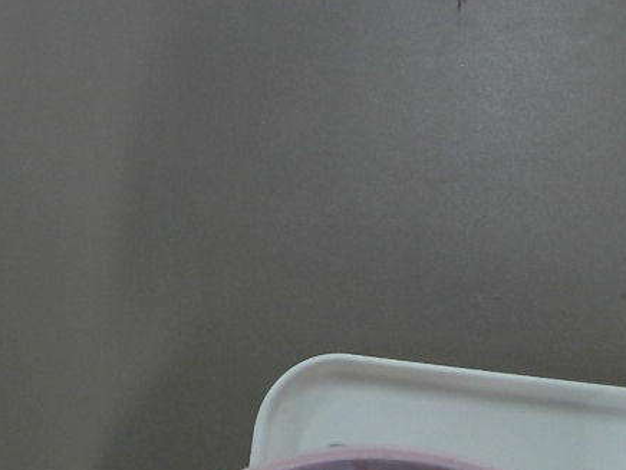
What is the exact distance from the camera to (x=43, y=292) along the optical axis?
0.312m

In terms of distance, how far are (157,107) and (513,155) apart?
0.571ft

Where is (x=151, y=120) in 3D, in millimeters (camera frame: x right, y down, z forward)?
(-80, -57, 328)

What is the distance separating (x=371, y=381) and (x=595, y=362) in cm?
9.5

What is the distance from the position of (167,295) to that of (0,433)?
9.4 centimetres

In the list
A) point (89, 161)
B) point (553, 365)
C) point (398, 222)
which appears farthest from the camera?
point (89, 161)

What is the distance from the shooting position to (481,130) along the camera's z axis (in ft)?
1.017

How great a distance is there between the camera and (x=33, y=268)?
31.6cm

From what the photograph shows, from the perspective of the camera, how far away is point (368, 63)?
324 mm

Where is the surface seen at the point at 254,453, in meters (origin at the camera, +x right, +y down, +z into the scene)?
(-0.024, 0.089, 0.275)

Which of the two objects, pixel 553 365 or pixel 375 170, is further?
pixel 375 170

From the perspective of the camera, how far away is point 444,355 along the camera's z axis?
0.943ft

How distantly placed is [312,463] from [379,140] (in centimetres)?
16.3

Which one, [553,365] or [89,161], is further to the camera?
[89,161]

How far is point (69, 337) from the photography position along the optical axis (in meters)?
0.306

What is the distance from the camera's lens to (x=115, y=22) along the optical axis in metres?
0.343

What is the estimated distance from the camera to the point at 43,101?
1.102 ft

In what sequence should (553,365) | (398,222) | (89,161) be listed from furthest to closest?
(89,161), (398,222), (553,365)

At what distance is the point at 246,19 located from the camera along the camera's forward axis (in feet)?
1.103

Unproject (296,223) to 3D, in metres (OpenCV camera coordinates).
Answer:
(-0.008, -0.005, 0.308)

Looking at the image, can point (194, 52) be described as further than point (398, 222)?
Yes

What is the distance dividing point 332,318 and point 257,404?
4.9 centimetres

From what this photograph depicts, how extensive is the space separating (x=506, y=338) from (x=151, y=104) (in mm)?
202
